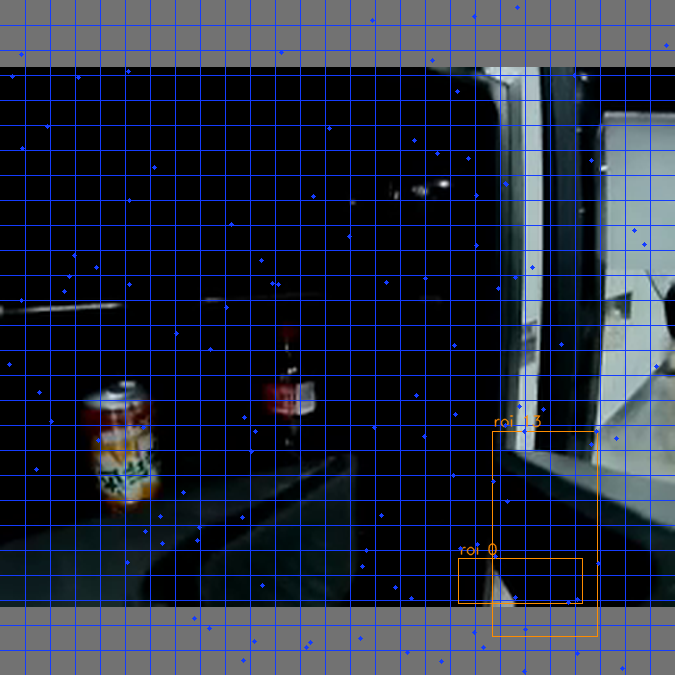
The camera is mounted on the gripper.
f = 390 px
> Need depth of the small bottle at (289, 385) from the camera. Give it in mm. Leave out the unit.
412
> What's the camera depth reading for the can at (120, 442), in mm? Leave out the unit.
333
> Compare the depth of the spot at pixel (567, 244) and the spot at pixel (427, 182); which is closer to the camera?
spot at pixel (567, 244)
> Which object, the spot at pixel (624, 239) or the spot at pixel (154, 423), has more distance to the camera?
spot at pixel (154, 423)
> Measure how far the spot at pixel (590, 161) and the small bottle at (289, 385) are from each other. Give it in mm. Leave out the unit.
339
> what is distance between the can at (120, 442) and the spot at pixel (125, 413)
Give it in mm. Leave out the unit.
25
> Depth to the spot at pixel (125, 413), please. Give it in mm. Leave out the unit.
335
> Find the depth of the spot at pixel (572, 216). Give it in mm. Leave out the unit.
202
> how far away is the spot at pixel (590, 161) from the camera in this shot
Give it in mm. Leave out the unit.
200
